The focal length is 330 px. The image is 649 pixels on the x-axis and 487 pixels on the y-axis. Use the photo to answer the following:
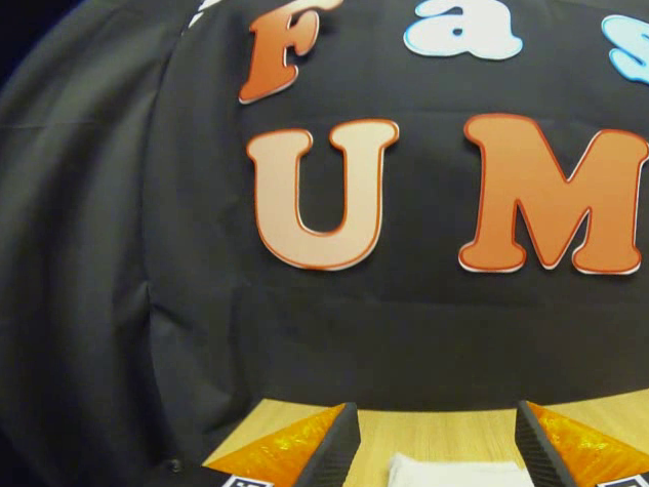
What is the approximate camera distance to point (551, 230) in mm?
460

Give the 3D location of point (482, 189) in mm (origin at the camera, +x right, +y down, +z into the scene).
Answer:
(261, -110, 503)

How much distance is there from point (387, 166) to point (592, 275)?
1.462ft

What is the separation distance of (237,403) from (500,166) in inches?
34.16

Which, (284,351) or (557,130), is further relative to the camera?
(284,351)

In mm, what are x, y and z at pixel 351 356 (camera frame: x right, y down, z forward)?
(43, 252, 618)

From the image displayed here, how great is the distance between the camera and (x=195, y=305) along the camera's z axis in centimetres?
76.6

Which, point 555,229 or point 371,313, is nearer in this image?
point 555,229

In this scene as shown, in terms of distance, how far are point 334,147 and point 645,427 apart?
0.867 m

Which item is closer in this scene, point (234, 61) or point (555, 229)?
point (555, 229)

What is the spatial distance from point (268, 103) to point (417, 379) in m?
0.699

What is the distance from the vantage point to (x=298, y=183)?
2.016 ft

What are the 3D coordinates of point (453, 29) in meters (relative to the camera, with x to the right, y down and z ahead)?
(0.199, -0.487, 0.481)

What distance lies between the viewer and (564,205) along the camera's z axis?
44.8cm

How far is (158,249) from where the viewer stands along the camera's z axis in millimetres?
767

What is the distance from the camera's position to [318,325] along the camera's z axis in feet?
2.080

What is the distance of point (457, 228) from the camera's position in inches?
20.87

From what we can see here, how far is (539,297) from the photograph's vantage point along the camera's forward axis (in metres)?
0.491

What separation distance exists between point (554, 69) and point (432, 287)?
0.549 meters

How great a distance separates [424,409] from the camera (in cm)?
58.3

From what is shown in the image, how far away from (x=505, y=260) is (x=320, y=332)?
38.8 cm
